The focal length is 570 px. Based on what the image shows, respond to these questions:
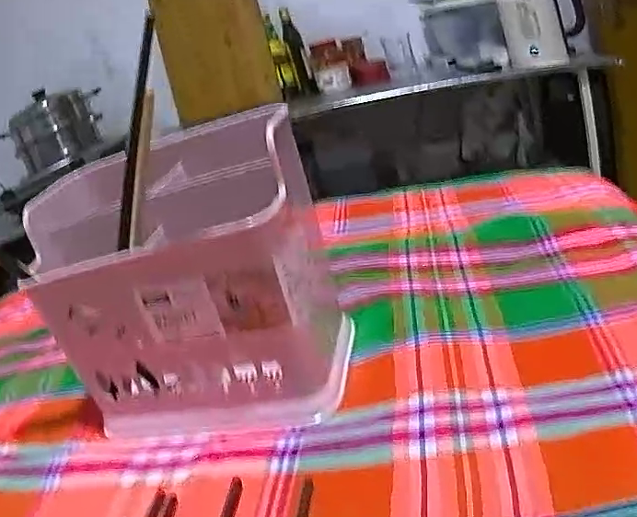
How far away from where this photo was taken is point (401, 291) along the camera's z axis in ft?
1.190

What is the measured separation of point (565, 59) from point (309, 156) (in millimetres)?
760

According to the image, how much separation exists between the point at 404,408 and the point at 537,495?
8.5 cm

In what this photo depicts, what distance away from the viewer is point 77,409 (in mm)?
336

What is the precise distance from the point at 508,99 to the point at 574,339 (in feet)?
4.666

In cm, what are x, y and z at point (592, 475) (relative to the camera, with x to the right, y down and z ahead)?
(11.0, 7.7, 19.2)

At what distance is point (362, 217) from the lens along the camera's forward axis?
21.31 inches

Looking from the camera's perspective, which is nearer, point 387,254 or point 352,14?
point 387,254

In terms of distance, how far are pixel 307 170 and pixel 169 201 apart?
1.364m

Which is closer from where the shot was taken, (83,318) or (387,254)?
(83,318)

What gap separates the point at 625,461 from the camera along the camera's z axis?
19.2cm

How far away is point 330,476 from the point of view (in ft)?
0.765

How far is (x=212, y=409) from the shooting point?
0.288 metres

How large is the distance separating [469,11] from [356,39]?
35.9 cm

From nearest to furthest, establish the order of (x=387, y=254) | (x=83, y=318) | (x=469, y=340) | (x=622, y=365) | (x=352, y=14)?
(x=622, y=365)
(x=83, y=318)
(x=469, y=340)
(x=387, y=254)
(x=352, y=14)

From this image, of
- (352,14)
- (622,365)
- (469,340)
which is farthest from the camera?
(352,14)

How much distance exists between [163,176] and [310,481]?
0.642 ft

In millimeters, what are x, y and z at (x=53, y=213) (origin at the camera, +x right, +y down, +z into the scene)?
(-153, -33, 311)

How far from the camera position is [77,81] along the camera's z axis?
5.383ft

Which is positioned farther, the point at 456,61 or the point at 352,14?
the point at 352,14

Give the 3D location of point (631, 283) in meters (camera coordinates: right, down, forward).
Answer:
(0.190, 0.004, 0.308)

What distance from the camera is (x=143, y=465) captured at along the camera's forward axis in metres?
0.272

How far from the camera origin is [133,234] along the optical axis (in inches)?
9.83
